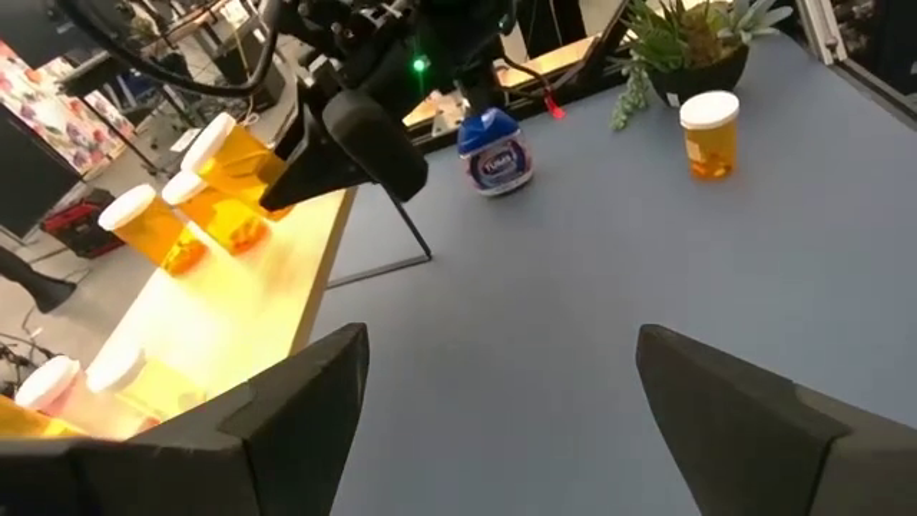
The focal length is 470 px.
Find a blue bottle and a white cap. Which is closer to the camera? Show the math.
Blue bottle: pixel (492, 142), depth ≈ 49.3 cm
White cap: pixel (711, 108), depth ≈ 39.6 cm
Compare the depths: 39.6 < 49.3
Answer: white cap
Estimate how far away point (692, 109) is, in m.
0.404
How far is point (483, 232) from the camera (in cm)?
50.5
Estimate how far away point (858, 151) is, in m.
0.384
